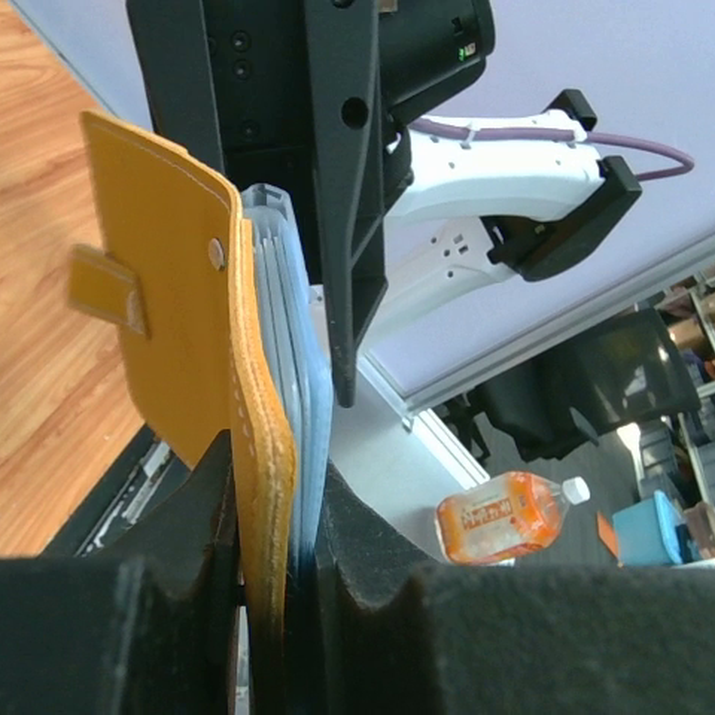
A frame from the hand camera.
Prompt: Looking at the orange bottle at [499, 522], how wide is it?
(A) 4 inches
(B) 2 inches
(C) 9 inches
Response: A

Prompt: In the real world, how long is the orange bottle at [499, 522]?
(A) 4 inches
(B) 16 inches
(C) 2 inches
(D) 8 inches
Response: D

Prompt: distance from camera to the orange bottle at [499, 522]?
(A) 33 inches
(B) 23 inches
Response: A

